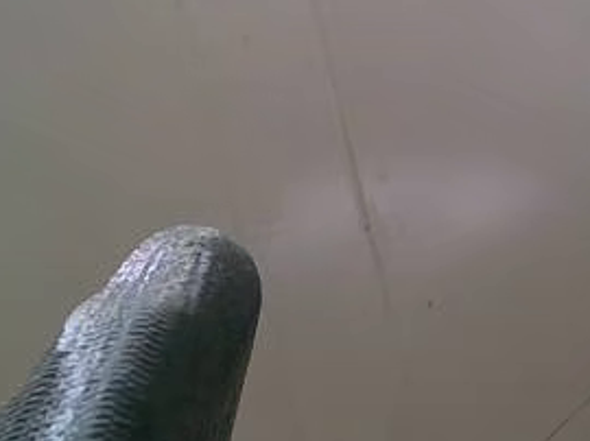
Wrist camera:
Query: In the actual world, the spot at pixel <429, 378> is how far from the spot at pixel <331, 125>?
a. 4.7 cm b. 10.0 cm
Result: b
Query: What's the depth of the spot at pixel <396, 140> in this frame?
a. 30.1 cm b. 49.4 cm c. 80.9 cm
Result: a
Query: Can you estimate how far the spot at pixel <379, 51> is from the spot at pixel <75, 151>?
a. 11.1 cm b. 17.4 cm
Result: a
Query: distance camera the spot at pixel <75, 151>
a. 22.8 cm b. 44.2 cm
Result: a
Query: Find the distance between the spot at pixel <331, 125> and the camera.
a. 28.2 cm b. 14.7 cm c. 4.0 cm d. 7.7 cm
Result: a
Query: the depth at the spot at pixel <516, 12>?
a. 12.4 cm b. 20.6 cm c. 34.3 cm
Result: c
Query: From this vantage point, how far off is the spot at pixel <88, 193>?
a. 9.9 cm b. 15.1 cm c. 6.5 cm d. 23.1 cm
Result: d
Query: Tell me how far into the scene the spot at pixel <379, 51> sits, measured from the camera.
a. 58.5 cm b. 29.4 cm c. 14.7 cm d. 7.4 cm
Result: b
